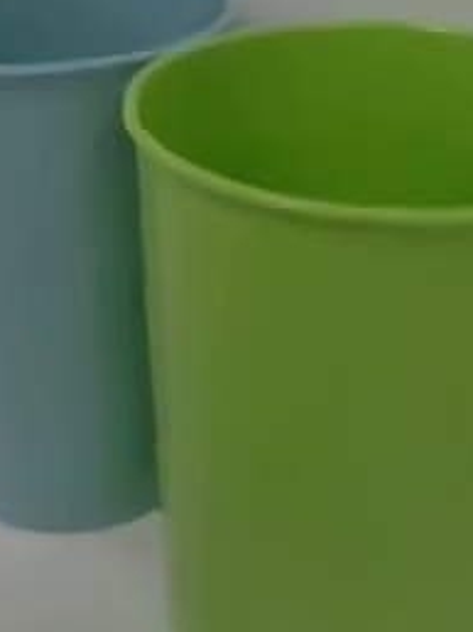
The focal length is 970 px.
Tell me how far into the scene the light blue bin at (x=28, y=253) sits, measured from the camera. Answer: 14.6 inches
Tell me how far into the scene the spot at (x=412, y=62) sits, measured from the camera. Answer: 14.5 inches
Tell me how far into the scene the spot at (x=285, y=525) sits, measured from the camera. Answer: 12.4 inches
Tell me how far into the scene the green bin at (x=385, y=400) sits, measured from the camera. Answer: 10.9 inches
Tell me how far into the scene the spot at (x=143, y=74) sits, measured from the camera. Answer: 12.7 inches
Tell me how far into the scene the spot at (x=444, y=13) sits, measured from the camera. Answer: 14.9 inches
